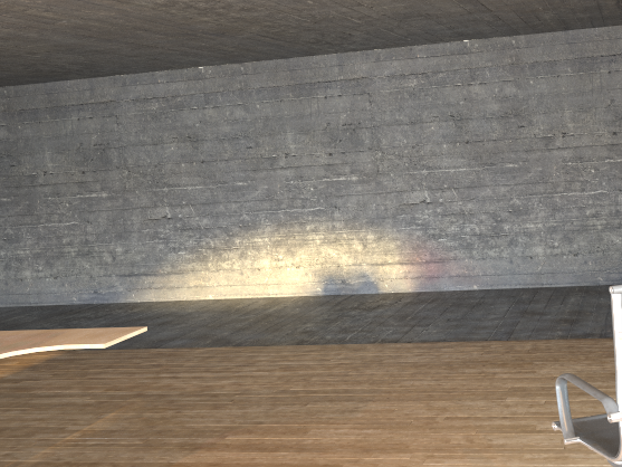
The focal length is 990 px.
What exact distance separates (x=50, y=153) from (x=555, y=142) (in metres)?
5.82

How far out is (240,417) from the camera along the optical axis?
5.80m

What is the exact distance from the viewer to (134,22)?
283 inches

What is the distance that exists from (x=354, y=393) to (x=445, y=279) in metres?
4.45

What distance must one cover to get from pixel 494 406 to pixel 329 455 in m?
1.10

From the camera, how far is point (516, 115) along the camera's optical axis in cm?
993

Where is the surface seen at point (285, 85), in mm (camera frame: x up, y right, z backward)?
(1614, -280, -10711)

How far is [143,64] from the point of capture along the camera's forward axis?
10.2 m

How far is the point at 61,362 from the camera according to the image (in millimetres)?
7930

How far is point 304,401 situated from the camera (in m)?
6.02

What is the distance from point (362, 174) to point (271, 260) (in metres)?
1.41

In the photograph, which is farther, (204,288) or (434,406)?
(204,288)

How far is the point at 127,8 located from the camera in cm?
650

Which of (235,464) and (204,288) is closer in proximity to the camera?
(235,464)

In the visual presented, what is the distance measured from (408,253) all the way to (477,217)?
2.76 feet

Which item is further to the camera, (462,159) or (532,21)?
(462,159)

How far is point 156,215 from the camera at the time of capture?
37.3 ft

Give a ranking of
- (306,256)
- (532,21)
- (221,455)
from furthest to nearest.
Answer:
(306,256)
(532,21)
(221,455)

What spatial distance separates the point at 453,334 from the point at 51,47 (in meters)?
4.09

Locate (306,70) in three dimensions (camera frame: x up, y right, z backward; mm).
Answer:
(1760, -50, -10613)

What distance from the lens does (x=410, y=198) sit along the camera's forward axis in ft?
34.1

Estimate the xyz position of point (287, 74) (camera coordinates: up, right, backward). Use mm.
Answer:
(1734, -256, -10693)

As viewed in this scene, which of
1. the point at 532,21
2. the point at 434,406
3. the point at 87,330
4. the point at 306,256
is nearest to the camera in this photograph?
the point at 87,330
